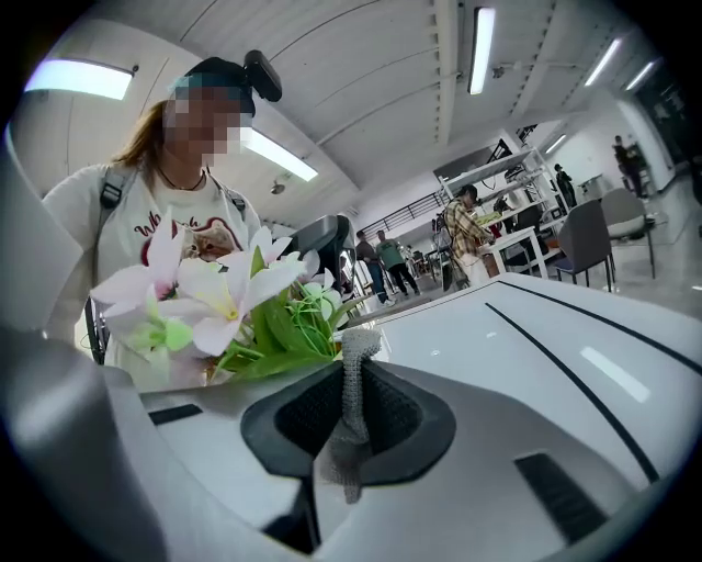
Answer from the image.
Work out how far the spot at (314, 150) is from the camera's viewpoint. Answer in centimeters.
I'd estimate 183.3 centimeters.
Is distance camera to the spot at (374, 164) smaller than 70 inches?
No.
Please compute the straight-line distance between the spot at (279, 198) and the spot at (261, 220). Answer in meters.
I'd say 0.721 meters.
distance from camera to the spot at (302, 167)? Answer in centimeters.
Roughly 183.0 centimeters from the viewpoint.
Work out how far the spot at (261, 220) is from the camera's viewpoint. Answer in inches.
I'd estimate 121.7 inches.
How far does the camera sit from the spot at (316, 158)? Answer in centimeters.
The spot at (316, 158) sits about 217.3 centimeters away.
